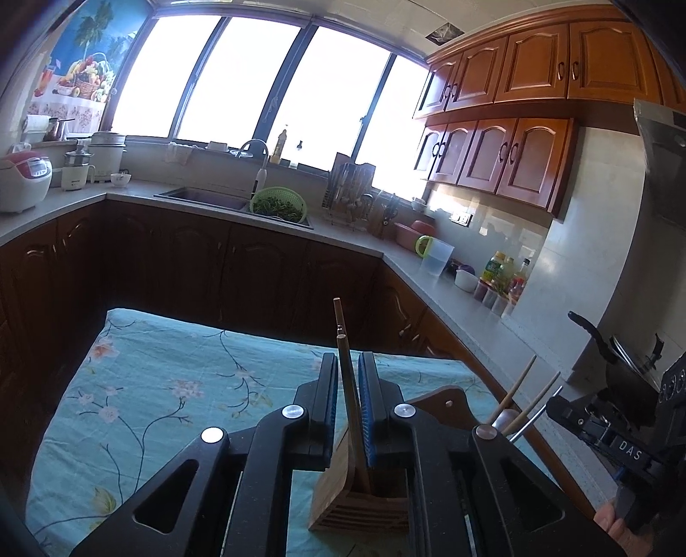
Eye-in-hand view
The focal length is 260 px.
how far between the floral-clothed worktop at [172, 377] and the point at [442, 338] 75.8 cm
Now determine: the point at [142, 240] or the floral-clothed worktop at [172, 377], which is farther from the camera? the point at [142, 240]
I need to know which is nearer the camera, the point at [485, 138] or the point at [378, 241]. the point at [485, 138]
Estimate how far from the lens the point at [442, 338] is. 81.6 cm
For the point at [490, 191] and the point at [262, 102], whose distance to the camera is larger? the point at [262, 102]
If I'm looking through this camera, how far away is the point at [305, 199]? 164.9 cm
